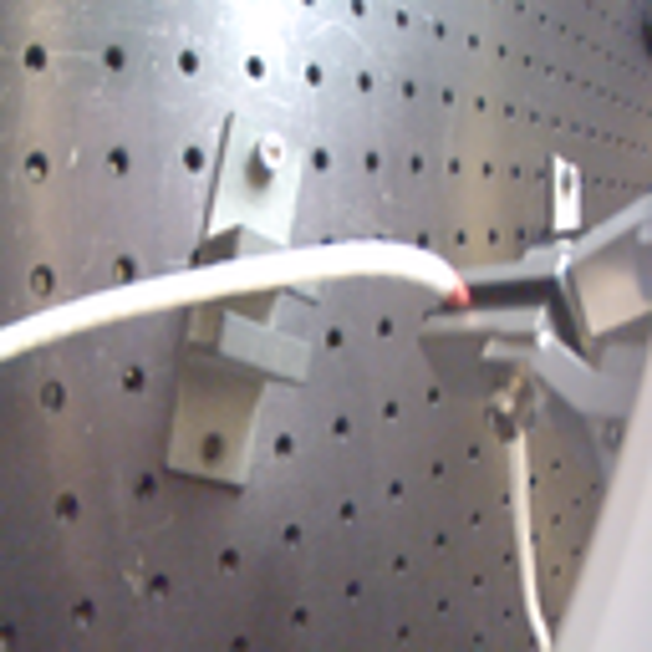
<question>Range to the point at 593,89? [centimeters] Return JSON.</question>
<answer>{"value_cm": 32.2}</answer>
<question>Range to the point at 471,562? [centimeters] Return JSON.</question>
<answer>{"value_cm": 23.3}</answer>
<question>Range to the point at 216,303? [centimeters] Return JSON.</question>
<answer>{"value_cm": 15.3}</answer>
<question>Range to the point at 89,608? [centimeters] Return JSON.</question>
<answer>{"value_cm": 14.0}</answer>
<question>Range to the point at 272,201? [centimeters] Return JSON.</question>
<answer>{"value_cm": 17.1}</answer>
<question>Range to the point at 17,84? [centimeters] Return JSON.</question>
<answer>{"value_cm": 12.6}</answer>
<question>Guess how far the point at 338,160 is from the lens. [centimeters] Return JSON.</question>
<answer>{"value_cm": 19.1}</answer>
